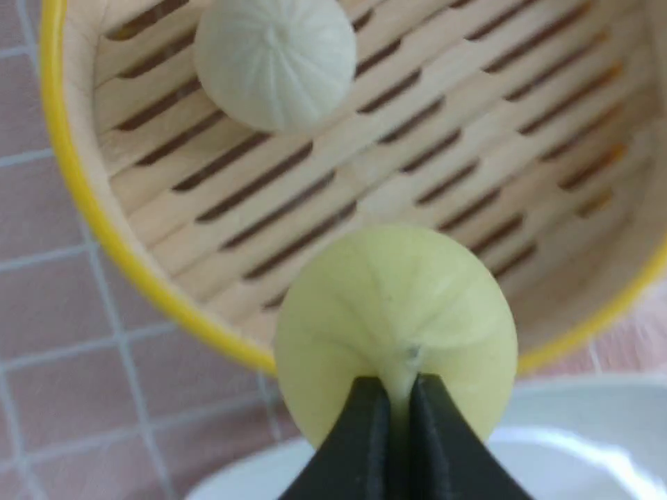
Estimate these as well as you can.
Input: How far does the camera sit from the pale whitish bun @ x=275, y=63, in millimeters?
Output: around 209 mm
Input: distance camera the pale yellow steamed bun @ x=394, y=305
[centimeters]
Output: around 12.2 cm
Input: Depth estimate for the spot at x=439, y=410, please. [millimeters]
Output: around 99 mm
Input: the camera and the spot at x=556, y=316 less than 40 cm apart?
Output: yes
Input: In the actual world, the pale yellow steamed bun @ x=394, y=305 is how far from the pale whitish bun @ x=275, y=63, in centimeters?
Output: around 11.7 cm
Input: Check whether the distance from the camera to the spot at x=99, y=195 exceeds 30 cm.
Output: no
